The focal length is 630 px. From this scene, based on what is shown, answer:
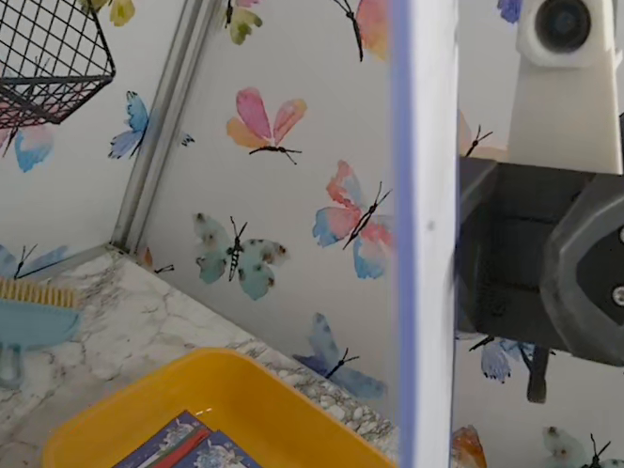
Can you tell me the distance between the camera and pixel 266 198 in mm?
875

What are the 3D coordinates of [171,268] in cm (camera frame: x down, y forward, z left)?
(4.5, 95.7, 19.6)

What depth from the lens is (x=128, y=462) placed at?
594 millimetres

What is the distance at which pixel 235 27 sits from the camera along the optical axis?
2.716ft

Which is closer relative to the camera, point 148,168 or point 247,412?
point 247,412

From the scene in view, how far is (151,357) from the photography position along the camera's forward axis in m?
0.746

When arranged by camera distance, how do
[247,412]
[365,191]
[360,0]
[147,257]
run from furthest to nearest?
[147,257] > [365,191] > [360,0] > [247,412]

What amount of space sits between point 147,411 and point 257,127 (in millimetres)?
381

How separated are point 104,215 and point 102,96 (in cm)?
18.0

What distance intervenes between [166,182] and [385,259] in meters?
0.330

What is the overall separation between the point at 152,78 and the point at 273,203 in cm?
21.6

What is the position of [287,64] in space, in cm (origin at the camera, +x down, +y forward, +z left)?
(-20.5, 81.4, 2.7)

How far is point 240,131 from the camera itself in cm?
86.3

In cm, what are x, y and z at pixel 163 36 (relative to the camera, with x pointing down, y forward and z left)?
(-23.4, 81.3, 18.1)

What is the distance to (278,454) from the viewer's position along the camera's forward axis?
665 millimetres

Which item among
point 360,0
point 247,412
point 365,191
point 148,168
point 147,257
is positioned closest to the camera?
point 247,412

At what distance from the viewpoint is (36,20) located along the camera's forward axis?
62.6 cm

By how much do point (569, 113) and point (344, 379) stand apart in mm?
710

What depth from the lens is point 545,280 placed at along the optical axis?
20.6cm

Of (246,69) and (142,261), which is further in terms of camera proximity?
(142,261)

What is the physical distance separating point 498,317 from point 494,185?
4.9 centimetres

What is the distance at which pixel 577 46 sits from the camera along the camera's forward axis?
218mm

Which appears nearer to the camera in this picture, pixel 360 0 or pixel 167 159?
pixel 360 0
